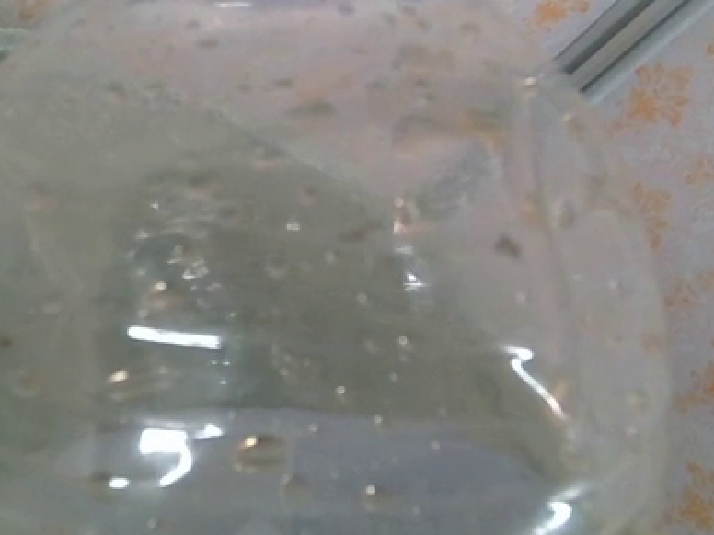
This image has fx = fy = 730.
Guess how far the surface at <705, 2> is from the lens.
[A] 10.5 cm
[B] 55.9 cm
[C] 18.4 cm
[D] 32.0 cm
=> [B]
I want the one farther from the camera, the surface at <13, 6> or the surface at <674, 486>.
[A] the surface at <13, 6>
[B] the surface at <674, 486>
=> [B]
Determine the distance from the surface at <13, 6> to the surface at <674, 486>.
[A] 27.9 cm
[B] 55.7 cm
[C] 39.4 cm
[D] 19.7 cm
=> [B]
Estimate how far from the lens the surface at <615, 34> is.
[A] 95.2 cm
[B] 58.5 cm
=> [B]
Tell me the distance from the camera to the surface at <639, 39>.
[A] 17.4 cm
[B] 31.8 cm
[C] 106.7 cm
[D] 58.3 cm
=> [D]
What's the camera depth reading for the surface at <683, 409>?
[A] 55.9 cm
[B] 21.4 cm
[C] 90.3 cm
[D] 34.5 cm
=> [A]
